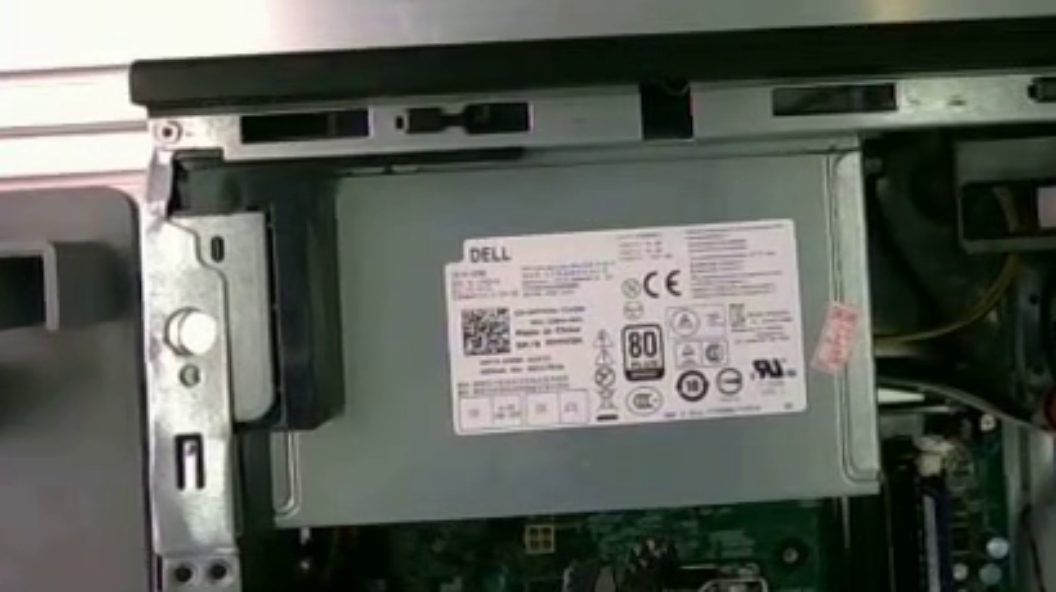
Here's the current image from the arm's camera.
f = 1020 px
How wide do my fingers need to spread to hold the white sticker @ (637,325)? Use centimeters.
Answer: 4.1 cm
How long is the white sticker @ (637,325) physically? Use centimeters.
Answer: 7.7 cm
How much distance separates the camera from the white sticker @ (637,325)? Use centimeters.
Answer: 22.3 cm
